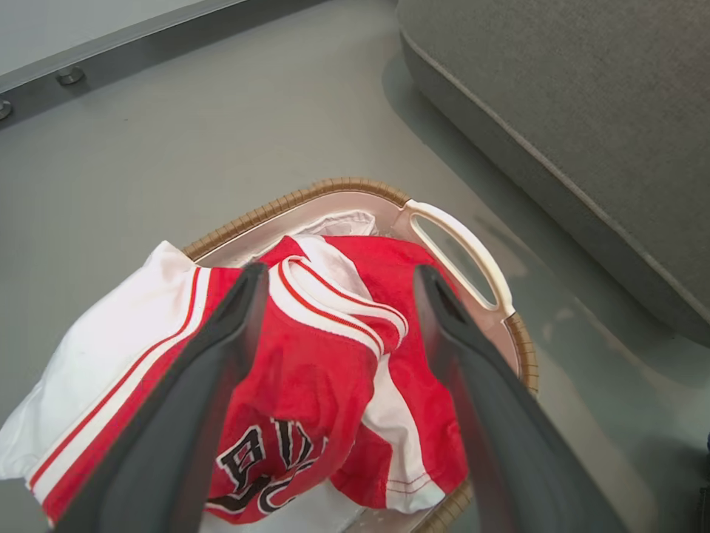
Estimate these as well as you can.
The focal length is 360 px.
What's the distance to the spot at pixel (287, 394) from the camera position? Roughly is fine. Spell it out.
=> Seventeen centimetres.
i need the depth for the spot at pixel (688, 212)
Roughly is fine. Spell it out.
=> Thirty centimetres.
the spot at pixel (293, 316) or the basket @ (331, 188) nearer to camera
=> The spot at pixel (293, 316).
